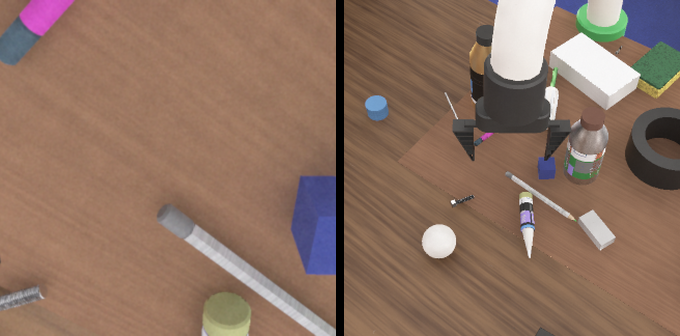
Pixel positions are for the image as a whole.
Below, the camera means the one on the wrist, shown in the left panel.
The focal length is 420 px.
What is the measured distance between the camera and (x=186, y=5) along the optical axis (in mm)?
113

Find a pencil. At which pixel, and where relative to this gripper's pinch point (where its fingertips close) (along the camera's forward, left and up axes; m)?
(241,270), offset (0.033, -0.025, -0.012)

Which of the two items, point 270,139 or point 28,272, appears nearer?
point 270,139

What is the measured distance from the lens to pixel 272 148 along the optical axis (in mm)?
134

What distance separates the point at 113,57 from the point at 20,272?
9.5 centimetres

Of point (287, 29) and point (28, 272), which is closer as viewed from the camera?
point (287, 29)

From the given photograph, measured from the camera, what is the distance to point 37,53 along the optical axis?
121mm

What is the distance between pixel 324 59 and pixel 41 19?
0.08 metres

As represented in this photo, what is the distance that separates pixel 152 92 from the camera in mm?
126

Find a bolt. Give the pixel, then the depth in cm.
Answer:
(7,301), 16.4 cm

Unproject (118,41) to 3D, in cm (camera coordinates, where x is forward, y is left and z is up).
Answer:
(11.8, 1.4, 3.6)

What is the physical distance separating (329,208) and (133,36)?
7.5cm

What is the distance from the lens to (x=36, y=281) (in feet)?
0.55

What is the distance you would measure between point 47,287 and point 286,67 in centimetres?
12.3

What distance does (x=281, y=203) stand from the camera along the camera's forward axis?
14.4 centimetres

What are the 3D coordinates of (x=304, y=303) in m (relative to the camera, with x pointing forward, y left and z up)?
(0.168, -0.055, -0.055)

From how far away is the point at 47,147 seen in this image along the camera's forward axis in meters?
0.14

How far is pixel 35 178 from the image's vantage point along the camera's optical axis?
0.468 feet
